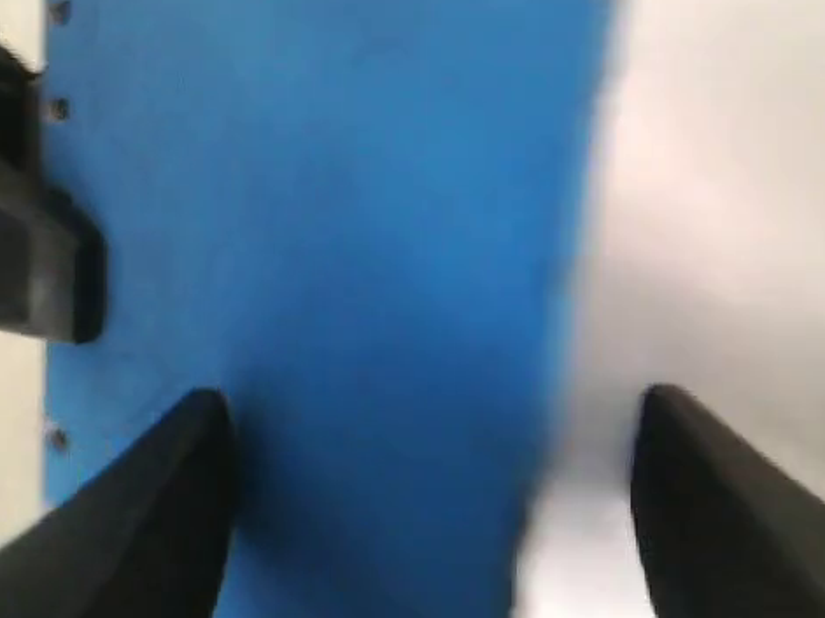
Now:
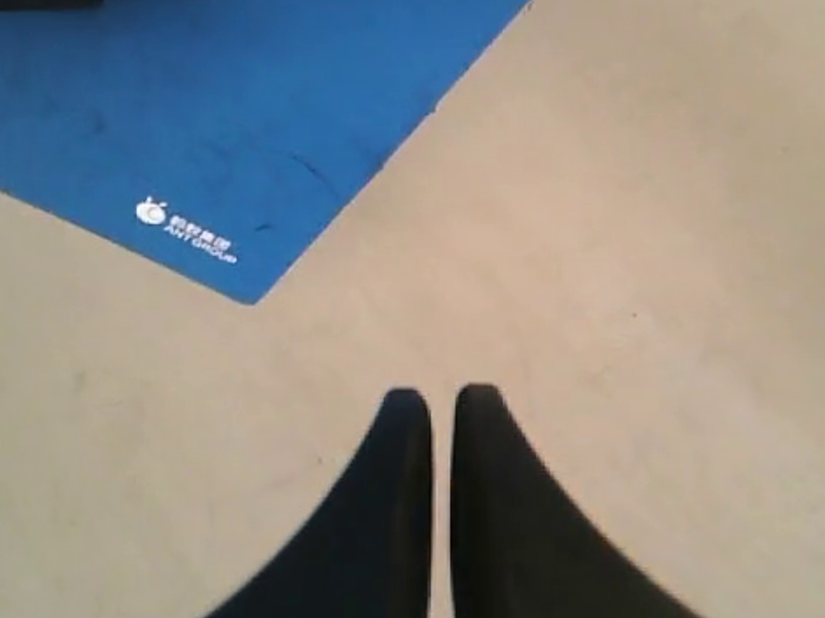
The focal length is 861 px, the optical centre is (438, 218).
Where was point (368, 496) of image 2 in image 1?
on the gripper
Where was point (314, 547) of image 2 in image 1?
on the gripper
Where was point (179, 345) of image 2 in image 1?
hidden
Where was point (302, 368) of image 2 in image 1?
hidden
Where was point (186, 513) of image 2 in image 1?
out of view
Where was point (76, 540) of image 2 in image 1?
out of view
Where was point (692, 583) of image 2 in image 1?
out of view
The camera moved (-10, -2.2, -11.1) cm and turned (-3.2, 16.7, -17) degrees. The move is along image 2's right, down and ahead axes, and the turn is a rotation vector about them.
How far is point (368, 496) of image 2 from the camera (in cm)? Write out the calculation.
In image 1: it moves with the camera, so can't triangulate
Depth by eye: about 8.8 cm
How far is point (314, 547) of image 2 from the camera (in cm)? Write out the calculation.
In image 1: it moves with the camera, so can't triangulate
Depth by eye: about 7.9 cm
